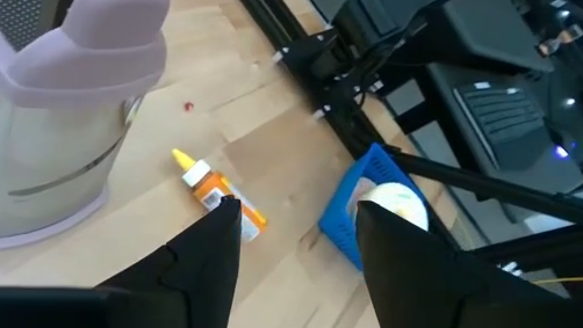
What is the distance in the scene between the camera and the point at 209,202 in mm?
375

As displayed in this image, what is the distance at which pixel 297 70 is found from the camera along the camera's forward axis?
569 millimetres

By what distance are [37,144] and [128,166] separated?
7.03 inches

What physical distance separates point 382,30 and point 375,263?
1.466 ft

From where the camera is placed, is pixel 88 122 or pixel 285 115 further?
pixel 285 115

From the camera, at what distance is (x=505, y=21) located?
1006 mm

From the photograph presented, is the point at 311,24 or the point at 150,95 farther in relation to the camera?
the point at 311,24

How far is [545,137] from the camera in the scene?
40.84 inches

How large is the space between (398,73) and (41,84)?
78.3 centimetres

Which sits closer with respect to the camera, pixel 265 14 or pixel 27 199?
pixel 27 199

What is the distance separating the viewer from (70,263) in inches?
11.42

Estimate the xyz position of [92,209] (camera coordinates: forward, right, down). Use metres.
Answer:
(0.316, -0.174, 0.040)

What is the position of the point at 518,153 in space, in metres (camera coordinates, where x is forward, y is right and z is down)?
(0.849, 0.490, -0.024)

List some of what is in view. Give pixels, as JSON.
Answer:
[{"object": "bottle", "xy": [217, 196]}]

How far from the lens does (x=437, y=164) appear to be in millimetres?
540

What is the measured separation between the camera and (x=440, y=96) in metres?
0.79

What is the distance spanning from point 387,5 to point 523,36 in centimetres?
79.0

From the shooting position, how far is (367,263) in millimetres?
98
